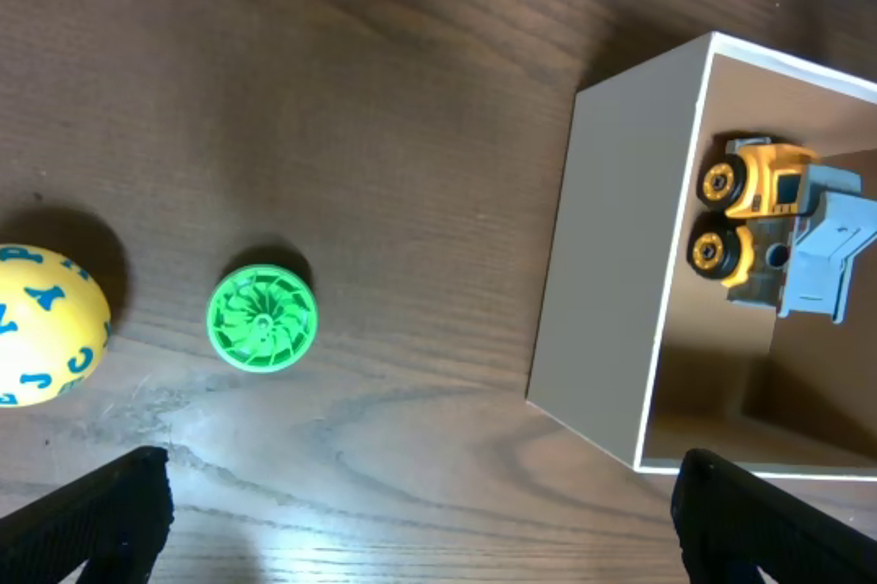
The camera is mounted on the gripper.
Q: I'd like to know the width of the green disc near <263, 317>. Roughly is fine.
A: 0.05 meters
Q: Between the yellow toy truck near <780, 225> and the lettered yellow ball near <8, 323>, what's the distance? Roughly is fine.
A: 0.37 meters
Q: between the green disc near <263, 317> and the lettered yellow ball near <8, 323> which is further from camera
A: The green disc
